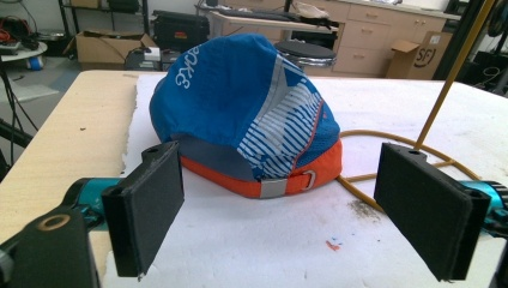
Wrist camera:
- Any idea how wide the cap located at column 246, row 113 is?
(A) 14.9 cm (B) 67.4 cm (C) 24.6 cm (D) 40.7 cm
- (A) 14.9 cm
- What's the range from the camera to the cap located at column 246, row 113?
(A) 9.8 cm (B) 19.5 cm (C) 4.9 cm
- (B) 19.5 cm
